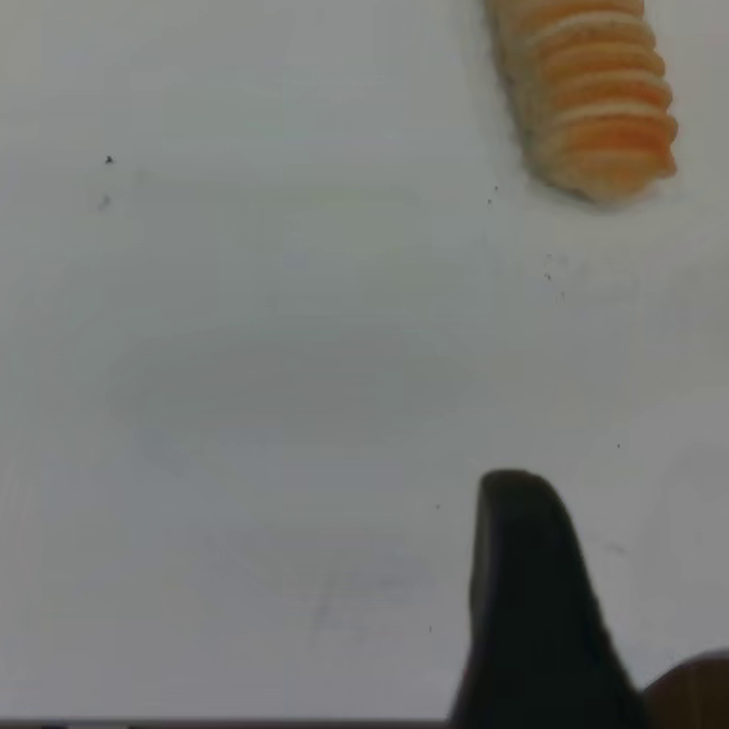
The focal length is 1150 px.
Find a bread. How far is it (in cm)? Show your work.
Location: (581, 68)
Opposite edges: (506, 76), (650, 31)
Apparent span = sqrt((650 - 506)^2 + (76 - 31)^2) = 151 px
Real span: about 6.2 cm
Depth = focal length * real span / apparent span = 1150 * 6.2 / 151 = 47.2 cm
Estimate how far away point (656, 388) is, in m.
0.459
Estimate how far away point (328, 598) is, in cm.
41.6
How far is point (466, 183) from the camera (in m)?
0.499
